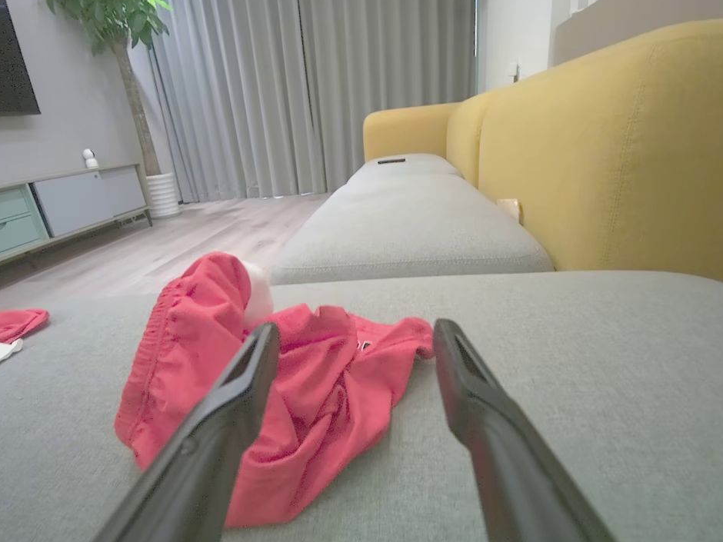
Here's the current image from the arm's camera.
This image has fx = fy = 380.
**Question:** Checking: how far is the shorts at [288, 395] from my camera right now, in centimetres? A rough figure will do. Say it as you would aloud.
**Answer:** Twenty-one centimetres.

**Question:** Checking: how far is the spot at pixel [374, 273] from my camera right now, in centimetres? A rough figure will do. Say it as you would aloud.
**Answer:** Seventy-two centimetres.

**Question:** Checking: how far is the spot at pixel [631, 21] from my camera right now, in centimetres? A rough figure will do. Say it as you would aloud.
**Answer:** One hundred eight centimetres.

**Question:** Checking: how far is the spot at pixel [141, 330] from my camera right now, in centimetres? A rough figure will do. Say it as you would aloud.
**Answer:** Forty-one centimetres.

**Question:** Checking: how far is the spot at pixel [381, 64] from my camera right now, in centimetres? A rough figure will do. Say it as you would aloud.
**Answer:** Three hundred sixty-one centimetres.

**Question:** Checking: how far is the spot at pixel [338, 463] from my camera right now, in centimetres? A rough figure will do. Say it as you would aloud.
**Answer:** Twenty-one centimetres.

